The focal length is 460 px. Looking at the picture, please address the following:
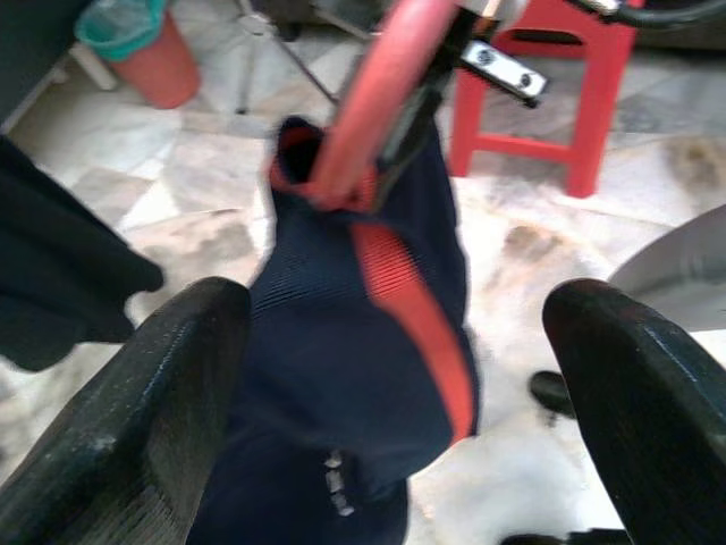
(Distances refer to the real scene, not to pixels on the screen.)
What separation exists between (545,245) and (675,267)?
57.4 cm

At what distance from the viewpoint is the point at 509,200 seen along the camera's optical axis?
1.028 meters

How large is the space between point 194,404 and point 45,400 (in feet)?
3.921

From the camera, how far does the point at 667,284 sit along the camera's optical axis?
414mm

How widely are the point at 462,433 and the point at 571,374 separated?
0.211 metres

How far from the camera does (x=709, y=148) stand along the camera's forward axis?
994 millimetres

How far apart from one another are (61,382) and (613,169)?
1323 millimetres

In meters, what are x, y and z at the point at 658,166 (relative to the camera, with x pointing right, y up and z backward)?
(0.637, 0.234, -0.998)

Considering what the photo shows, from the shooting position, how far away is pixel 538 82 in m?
0.187

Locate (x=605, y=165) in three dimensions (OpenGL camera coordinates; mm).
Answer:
(533, 242, -1024)

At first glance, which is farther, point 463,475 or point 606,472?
point 463,475

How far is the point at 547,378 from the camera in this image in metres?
0.814

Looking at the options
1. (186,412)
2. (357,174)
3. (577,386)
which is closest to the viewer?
(186,412)

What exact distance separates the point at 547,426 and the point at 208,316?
84.8 cm

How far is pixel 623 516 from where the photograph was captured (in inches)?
2.88

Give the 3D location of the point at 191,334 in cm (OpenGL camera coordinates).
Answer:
(-2.8, -1.0, -7.1)

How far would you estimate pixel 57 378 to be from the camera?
1029mm

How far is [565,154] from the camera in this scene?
3.024 feet

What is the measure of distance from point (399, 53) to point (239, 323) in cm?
6.7

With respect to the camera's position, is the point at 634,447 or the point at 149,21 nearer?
the point at 634,447

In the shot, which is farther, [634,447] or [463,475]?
[463,475]

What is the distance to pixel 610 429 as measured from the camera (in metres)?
0.076

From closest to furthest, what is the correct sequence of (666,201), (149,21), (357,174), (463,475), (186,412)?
(186,412)
(357,174)
(463,475)
(666,201)
(149,21)
